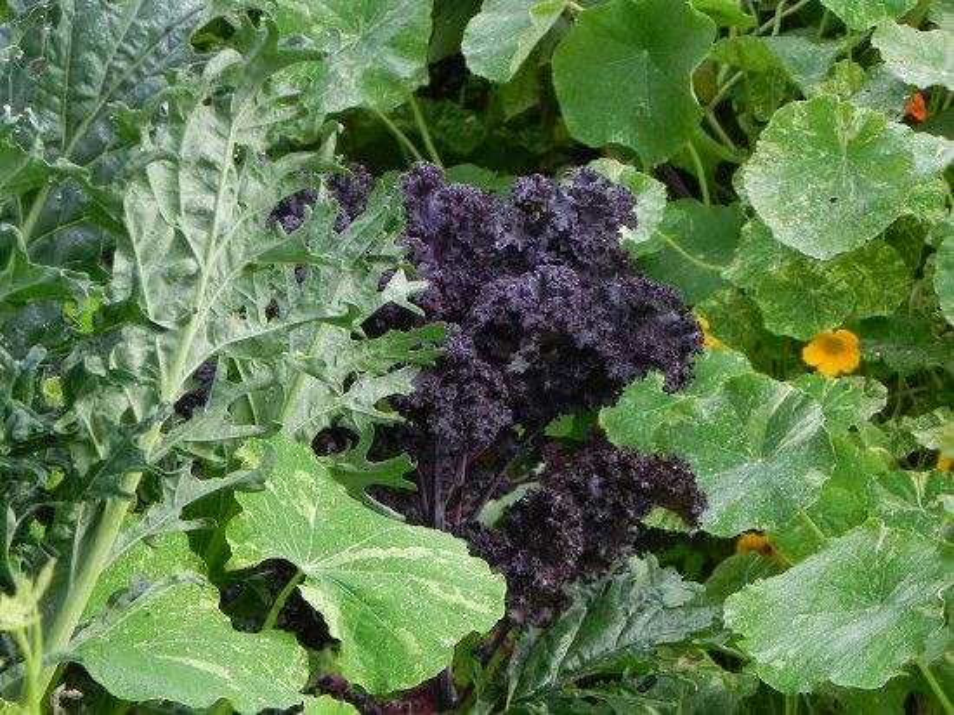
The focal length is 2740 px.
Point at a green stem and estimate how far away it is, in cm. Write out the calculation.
Location: (424, 131)
Edge pixels: (410, 94), (439, 165)
Span in pixels = sqrt((439 - 410)**2 + (165 - 94)**2) = 77 px
Real span ~ 7.0 cm
Depth = focal length * real span / span in pixels = 2740 * 7.0 / 77 = 249.1 cm
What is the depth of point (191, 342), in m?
1.559
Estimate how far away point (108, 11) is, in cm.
164.8
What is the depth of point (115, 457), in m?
1.498
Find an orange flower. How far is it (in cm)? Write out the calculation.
Location: (833, 353)
Edge pixels: (802, 354), (861, 351)
Span in pixels = sqrt((861 - 802)**2 + (354 - 351)**2) = 59 px
Real span ~ 4.9 cm
Depth = focal length * real span / span in pixels = 2740 * 4.9 / 59 = 227.6 cm
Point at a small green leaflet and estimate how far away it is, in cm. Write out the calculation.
Location: (366, 573)
Edge pixels: (241, 452), (457, 639)
Span in pixels = sqrt((457 - 241)**2 + (639 - 452)**2) = 286 px
Real span ~ 16.5 cm
Depth = focal length * real span / span in pixels = 2740 * 16.5 / 286 = 158.1 cm
